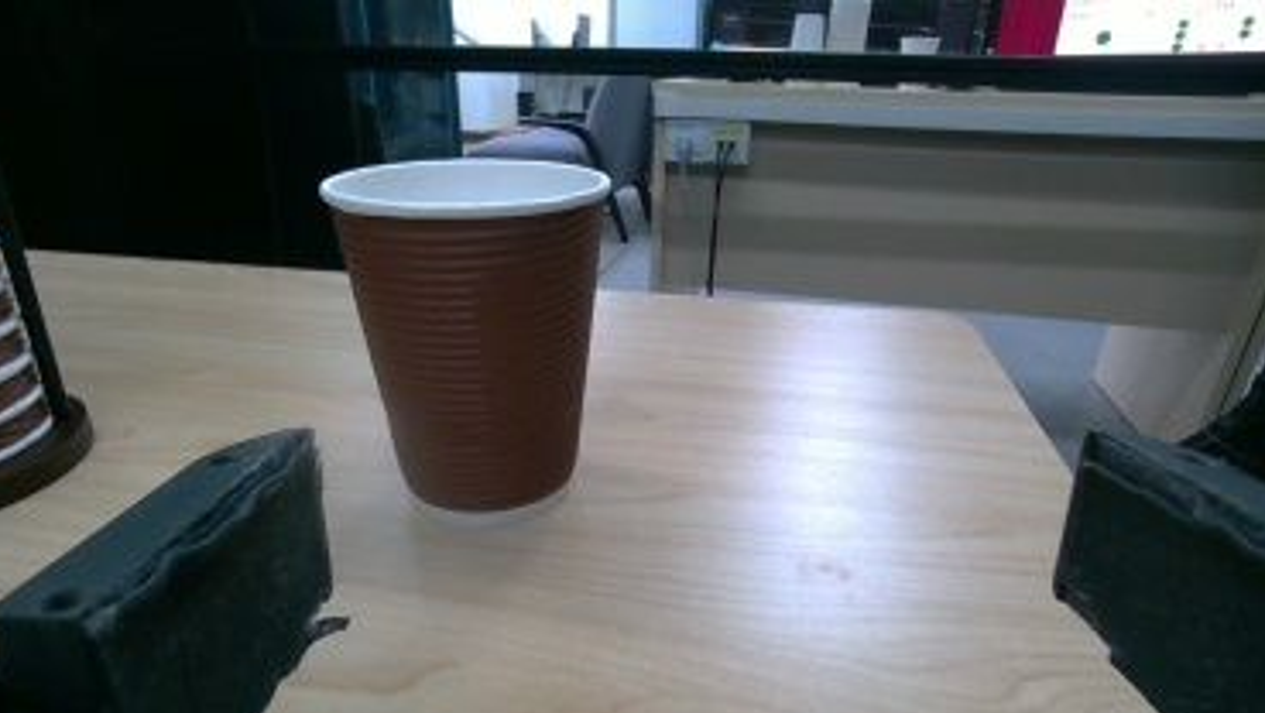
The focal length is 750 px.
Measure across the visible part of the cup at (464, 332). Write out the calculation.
Real size: about 12.8 cm
Opposite edges: (464, 159), (464, 512)
Size in the image = 512 - 159 = 353 px
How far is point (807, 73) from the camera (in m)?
1.088
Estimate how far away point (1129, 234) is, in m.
1.419
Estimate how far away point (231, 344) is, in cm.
40.7
